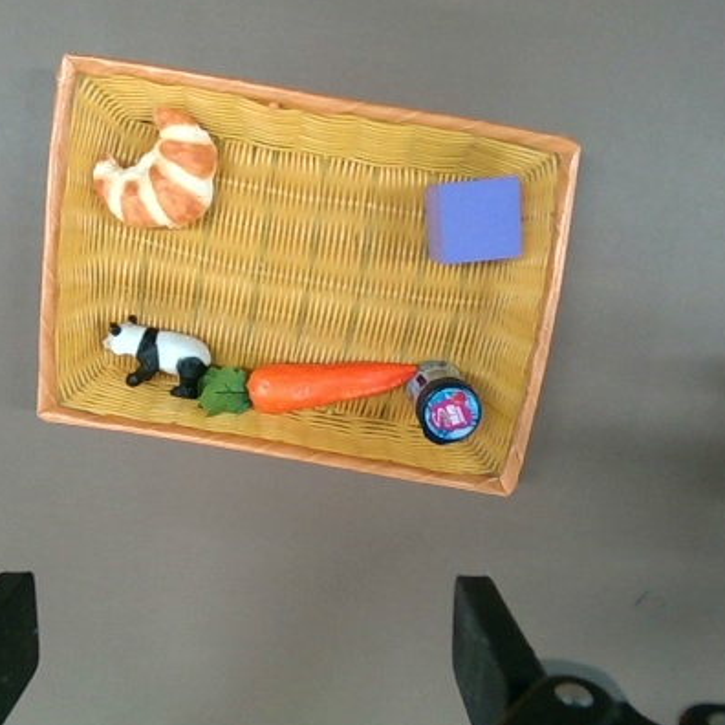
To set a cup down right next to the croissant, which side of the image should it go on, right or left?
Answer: left
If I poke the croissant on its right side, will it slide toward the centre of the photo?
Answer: no
